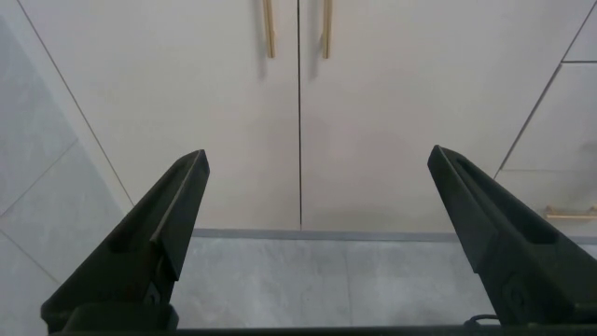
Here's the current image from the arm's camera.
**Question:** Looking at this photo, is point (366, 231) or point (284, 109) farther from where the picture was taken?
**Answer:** Point (366, 231).

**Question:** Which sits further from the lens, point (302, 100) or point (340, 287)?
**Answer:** Point (340, 287).

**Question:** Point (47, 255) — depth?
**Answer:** 519 mm.

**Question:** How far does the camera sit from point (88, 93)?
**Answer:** 504 mm.

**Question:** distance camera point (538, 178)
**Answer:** 629 mm.

